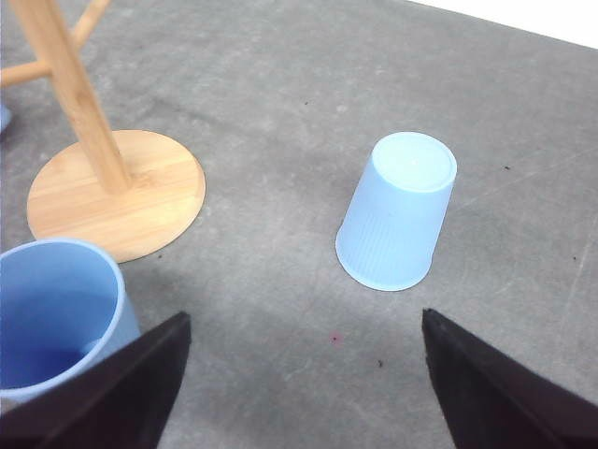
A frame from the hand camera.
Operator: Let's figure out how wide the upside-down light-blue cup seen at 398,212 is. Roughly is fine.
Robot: Approx. 67 millimetres.
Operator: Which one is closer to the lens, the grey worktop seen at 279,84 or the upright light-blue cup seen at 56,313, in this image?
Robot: The upright light-blue cup.
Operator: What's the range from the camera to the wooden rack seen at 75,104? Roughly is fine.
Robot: Approx. 287 millimetres.
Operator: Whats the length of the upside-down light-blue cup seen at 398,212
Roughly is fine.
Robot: Approx. 126 millimetres.
